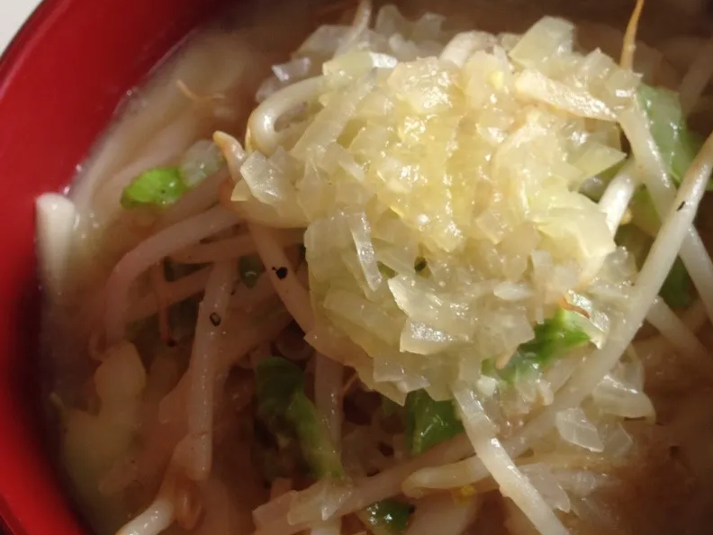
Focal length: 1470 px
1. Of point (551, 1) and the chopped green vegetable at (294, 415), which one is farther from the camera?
Point (551, 1).
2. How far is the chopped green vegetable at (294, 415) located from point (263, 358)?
1.1cm.
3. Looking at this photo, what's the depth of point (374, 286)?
19.1cm.
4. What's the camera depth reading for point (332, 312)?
19.4cm.
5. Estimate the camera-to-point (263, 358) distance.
20.6cm.
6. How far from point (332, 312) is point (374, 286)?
0.7cm.
